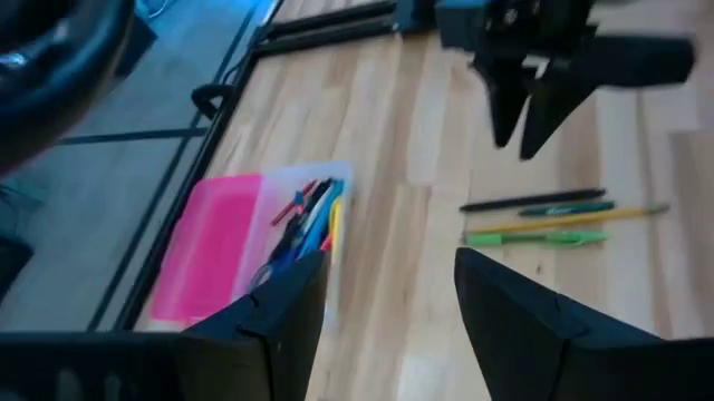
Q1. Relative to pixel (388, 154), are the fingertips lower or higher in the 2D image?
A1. In the 2D image, the fingertips appear lower than pixel (388, 154).

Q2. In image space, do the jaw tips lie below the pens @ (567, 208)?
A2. Yes.

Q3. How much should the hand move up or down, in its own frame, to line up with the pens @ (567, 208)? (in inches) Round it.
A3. The gripper should go 3 inches down.

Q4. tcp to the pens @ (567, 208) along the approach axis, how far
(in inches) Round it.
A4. 10 inches from the fingertips.

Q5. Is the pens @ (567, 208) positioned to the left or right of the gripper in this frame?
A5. right

